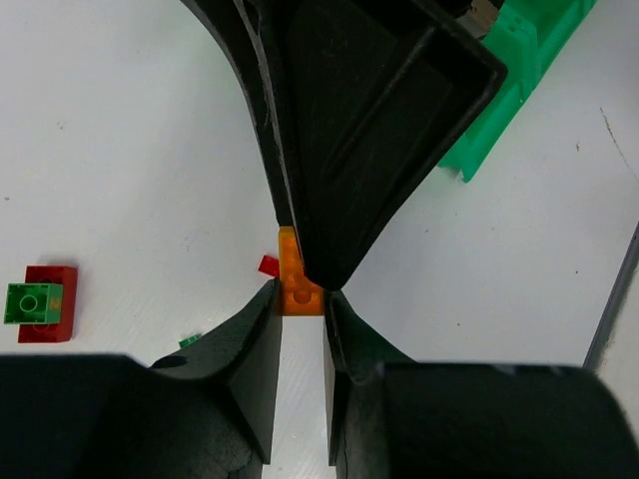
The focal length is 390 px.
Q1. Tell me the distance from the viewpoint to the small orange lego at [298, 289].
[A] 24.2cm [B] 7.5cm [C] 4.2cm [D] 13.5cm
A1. [D]

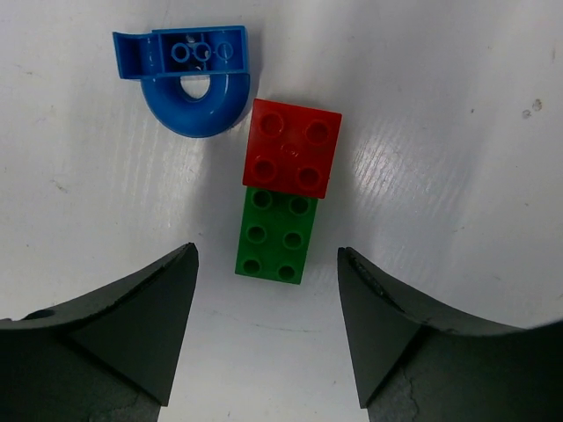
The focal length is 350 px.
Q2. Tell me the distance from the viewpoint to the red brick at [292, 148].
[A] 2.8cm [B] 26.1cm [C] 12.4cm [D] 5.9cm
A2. [C]

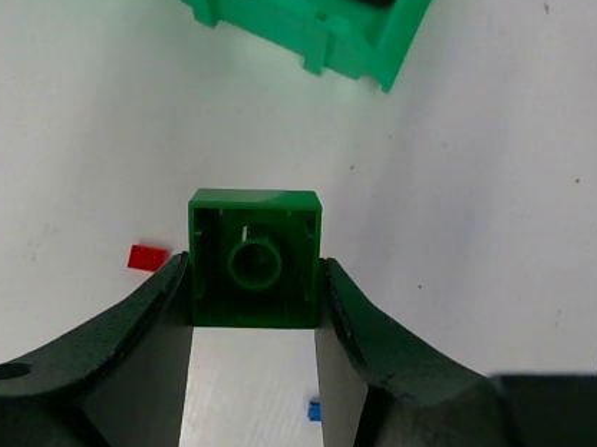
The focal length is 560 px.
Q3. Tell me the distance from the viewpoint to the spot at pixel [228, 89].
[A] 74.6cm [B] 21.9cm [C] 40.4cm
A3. [C]

